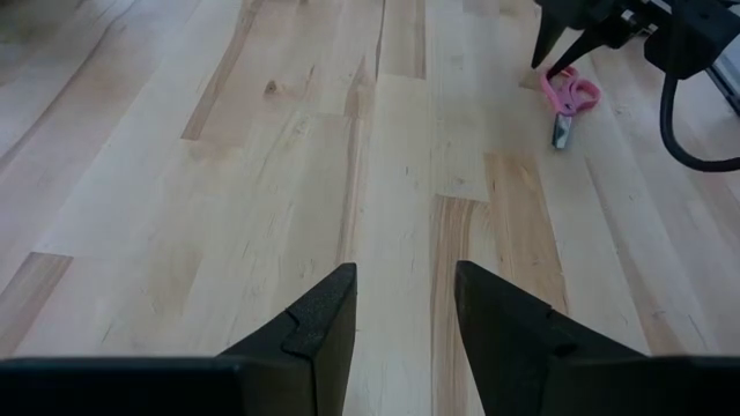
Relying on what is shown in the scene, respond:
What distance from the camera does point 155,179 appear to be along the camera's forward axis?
233 millimetres

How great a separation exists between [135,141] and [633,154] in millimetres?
382

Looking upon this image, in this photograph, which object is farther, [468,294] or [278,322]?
[468,294]

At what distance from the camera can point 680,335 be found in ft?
0.727

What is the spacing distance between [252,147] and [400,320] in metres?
0.153

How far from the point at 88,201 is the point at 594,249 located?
0.319 m

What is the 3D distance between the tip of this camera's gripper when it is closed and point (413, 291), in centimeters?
10.9

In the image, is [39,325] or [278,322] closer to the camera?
[278,322]

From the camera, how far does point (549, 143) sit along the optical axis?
0.997 feet

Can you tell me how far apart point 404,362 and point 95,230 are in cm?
18.5

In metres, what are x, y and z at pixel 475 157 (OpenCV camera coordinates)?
(0.078, -0.041, 0.283)

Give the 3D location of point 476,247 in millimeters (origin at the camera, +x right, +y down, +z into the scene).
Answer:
(66, 23, 237)

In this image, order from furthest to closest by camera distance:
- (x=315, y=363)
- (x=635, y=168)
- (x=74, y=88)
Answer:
(x=635, y=168) > (x=74, y=88) > (x=315, y=363)

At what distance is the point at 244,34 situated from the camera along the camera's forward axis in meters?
0.332

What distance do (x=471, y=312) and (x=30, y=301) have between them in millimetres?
215

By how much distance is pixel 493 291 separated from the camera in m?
0.084

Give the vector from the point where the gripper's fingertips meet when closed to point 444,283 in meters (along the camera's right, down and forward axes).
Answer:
(0.032, 0.023, 0.110)

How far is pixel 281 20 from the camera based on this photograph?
0.352 metres

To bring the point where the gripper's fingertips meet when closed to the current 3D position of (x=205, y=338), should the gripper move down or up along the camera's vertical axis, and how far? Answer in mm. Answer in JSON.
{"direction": "down", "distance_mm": 44}

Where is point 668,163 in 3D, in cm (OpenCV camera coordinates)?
(24.9, -4.0, 31.2)

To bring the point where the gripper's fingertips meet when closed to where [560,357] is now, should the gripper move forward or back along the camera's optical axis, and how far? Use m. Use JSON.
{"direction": "back", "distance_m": 0.053}

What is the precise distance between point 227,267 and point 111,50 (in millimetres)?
223

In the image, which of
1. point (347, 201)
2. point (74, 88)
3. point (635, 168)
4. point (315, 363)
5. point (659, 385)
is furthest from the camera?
point (635, 168)

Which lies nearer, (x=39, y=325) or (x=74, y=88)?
(x=39, y=325)

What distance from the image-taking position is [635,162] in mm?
307

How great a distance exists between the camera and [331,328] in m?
0.071

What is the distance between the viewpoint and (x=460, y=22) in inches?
15.56
